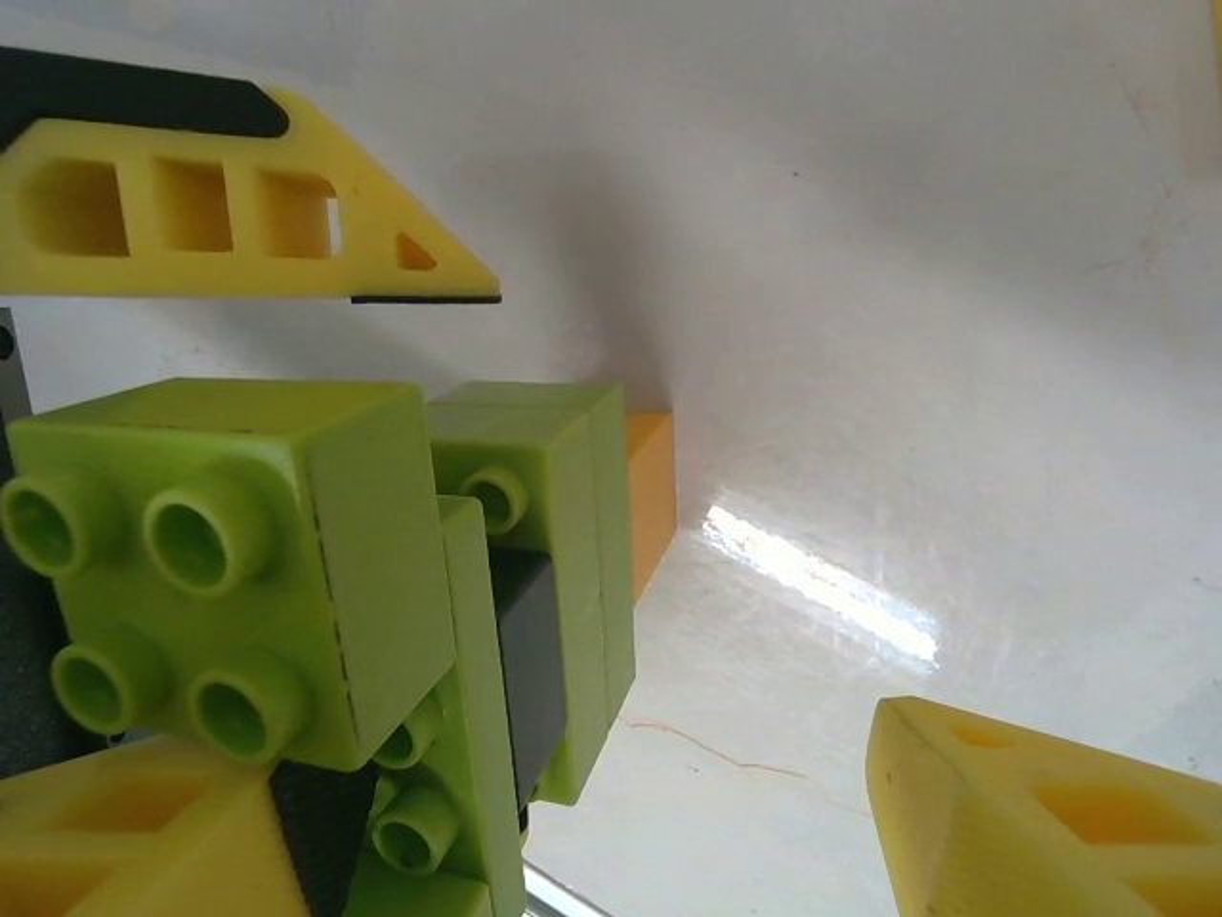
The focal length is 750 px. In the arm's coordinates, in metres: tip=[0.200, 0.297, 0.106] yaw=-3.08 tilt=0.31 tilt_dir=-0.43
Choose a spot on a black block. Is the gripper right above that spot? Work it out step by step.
Black block: at (524, 577)
Where the gripper would land: (726, 480)
Offset right in the image: about -0.016 m
Offset up in the image: about 0.013 m, ignoring height (the point only appears below the landing spot because of the viewpoint)
Image right, in the arm's axes = (cos(yaw), sin(yaw)) = (cos(-3.08), sin(-3.08)) = (-0.998, -0.062)
Image up, in the arm's axes = (-sin(yaw), cos(yaw)) = (0.062, -0.998)
Move = offset right * image right + offset up * image up = -0.016 * (-0.998, -0.062) + 0.013 * (0.062, -0.998) = (0.017, -0.012) m
Target = tip + move = (0.200, 0.297) + (0.017, -0.012) = (0.217, 0.285) m
Length of the move = sqrt(0.017^2 + (-0.012)^2) = 0.021 m
Lined up (within 0.02 m)? 0.021 >= 0.02, so no
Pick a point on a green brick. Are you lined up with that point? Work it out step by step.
Green brick: at (298, 602)
Where the gripper would land: (726, 480)
Offset right in the image: about -0.019 m
Offset up in the image: about 0.030 m, ignoring height (the point only appears below the landing spot because of the viewpoint)
Image right, in the arm's axes = (cos(yaw), sin(yaw)) = (cos(-3.08), sin(-3.08)) = (-0.998, -0.062)
Image up, in the arm's axes = (-sin(yaw), cos(yaw)) = (0.062, -0.998)
Move = offset right * image right + offset up * image up = -0.019 * (-0.998, -0.062) + 0.030 * (0.062, -0.998) = (0.021, -0.029) m
Target = tip + move = (0.200, 0.297) + (0.021, -0.029) = (0.221, 0.268) m
Length of the move = sqrt(0.021^2 + (-0.029)^2) = 0.036 m
Lined up (within 0.02 m)? 0.036 >= 0.02, so no
